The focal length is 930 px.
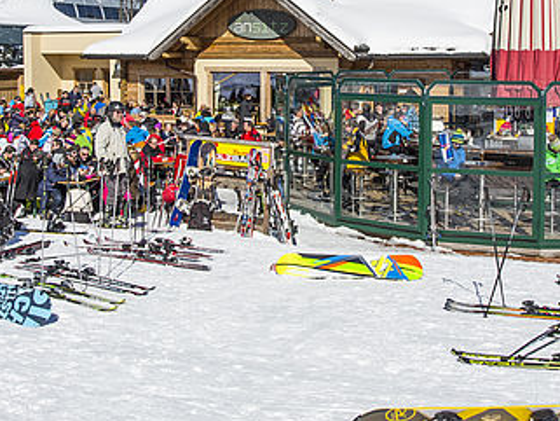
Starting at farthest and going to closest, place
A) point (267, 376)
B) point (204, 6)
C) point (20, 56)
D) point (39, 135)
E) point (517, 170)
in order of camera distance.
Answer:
point (20, 56) → point (204, 6) → point (39, 135) → point (517, 170) → point (267, 376)

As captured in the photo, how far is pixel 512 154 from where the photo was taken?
488 inches

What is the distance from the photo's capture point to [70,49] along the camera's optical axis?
27491 millimetres

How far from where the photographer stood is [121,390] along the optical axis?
7364 mm

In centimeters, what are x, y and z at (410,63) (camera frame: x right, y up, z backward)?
(303, 340, -2140)

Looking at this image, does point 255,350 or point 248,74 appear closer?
point 255,350

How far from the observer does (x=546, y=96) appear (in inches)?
469

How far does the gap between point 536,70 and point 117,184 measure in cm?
635

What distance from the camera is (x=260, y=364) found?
8.11 meters

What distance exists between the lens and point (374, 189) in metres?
13.6

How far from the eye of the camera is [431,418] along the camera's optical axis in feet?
21.3

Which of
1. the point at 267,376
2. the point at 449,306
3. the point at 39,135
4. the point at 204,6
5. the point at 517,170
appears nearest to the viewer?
the point at 267,376

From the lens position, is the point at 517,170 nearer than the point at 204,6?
Yes

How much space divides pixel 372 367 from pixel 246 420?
1.58 metres

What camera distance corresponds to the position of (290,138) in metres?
15.0

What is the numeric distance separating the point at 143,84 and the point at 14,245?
39.3 ft

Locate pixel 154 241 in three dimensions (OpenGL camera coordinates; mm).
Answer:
(-1676, -402, -12543)

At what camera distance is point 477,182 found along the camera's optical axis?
40.9 ft

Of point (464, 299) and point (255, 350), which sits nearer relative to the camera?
point (255, 350)

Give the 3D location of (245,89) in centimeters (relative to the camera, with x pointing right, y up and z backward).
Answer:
(-82, 284, -2172)

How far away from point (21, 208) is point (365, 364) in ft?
27.7

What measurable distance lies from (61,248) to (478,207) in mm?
5594

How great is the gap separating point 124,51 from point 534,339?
1612 centimetres
